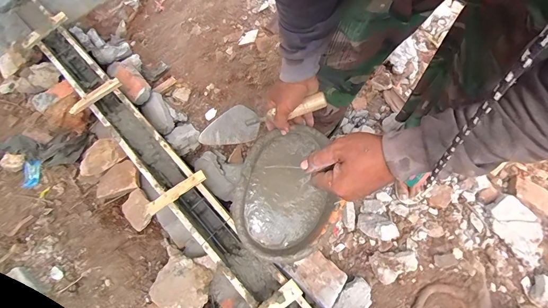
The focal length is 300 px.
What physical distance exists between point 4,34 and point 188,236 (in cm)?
111.1

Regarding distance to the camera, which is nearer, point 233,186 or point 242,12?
point 233,186

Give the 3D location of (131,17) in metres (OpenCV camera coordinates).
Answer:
(-0.686, -0.660, 1.469)

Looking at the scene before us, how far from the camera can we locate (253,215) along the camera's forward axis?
0.614m

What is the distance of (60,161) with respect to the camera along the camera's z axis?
102.7 centimetres

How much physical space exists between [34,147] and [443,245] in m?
1.366

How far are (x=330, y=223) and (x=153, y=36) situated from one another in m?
1.251

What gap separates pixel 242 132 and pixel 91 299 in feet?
2.183

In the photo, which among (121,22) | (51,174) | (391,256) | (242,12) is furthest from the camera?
(121,22)

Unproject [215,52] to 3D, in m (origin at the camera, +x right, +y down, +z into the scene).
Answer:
(-0.243, -0.421, 1.266)

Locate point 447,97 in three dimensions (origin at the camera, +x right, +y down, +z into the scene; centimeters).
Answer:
(37.8, -12.3, 66.4)

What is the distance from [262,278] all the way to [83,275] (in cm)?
52.6

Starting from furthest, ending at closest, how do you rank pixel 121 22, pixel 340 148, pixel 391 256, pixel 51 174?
pixel 121 22
pixel 51 174
pixel 391 256
pixel 340 148

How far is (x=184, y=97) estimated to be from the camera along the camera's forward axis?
1287mm

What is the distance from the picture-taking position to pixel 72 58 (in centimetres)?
117.6

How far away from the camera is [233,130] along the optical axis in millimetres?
667

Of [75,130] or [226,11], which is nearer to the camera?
[75,130]

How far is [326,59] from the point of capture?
1.967 feet

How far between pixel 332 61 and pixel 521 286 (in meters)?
0.905

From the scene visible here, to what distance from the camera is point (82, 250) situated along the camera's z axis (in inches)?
36.31

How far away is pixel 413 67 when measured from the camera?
114.4 centimetres

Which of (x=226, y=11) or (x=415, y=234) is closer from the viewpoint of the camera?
(x=415, y=234)

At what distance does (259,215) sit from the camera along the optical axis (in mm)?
617
